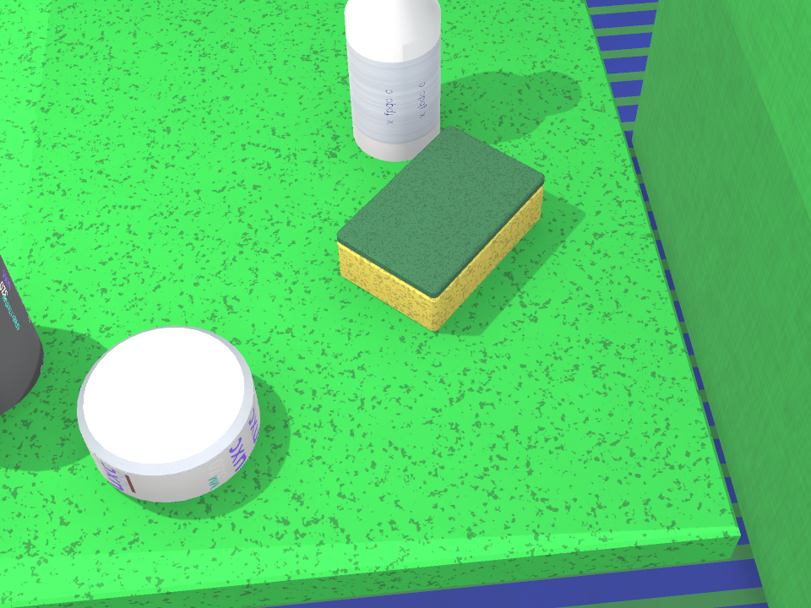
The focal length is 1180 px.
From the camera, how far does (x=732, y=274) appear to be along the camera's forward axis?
1286 mm

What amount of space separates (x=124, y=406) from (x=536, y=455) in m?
0.201

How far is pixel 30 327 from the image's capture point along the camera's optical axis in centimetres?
59.6

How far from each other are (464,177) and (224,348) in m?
0.164

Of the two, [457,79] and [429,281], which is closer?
[429,281]

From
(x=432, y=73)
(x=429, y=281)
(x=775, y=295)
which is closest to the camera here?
(x=429, y=281)

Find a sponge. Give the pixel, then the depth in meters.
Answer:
(440, 226), 0.624 meters

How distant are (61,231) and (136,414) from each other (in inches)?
6.41

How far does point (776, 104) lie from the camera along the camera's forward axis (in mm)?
1113

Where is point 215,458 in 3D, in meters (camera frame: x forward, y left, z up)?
(0.552, 0.089, -0.072)

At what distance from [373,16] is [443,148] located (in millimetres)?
82

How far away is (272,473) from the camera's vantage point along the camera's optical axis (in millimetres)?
579

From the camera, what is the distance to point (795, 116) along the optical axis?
107.1cm

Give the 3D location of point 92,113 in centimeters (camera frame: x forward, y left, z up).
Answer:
(73.0, 19.3, 11.8)

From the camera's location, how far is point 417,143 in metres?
0.694

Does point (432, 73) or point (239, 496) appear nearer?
point (239, 496)

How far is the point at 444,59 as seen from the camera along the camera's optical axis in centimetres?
75.4

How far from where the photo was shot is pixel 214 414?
1.835 ft
